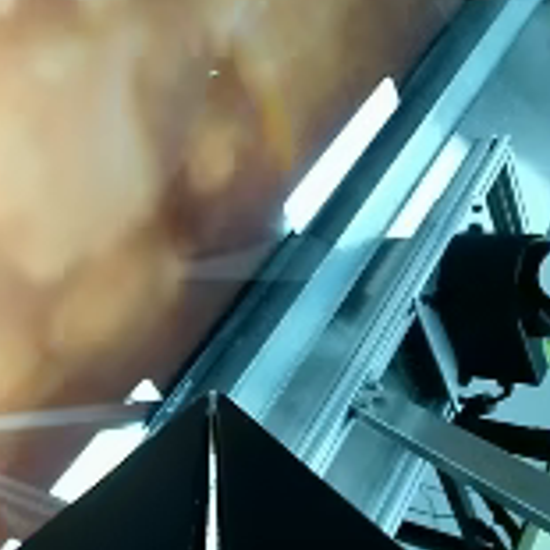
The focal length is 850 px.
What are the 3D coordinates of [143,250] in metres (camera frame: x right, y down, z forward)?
(-0.079, -0.015, 0.510)

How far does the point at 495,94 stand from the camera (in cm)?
88.1

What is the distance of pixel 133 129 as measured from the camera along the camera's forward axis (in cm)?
49.4

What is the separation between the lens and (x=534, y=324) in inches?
29.66

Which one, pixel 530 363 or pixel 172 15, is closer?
pixel 172 15

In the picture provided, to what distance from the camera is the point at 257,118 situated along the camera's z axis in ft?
1.94

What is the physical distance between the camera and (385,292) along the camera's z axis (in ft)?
2.44

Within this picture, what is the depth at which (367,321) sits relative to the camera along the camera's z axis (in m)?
0.72

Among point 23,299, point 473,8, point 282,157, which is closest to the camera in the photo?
point 23,299

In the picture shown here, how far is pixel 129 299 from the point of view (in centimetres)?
50.5

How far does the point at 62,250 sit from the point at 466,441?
327mm

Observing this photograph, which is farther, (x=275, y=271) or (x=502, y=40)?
(x=502, y=40)

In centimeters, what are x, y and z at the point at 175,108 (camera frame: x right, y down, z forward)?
(-6.1, -10.2, 52.2)

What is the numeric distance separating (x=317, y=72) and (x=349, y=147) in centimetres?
7.8

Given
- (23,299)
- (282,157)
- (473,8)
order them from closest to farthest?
(23,299) → (282,157) → (473,8)

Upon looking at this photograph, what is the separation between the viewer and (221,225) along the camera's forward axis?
571 mm

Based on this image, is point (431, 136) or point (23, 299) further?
point (431, 136)

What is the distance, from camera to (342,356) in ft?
2.28

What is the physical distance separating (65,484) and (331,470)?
0.862 feet

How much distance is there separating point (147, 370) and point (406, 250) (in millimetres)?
326

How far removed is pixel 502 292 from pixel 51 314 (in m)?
0.42

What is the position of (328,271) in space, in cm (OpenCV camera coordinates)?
(4.1, -0.3, 66.5)

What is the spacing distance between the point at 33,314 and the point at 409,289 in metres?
0.39
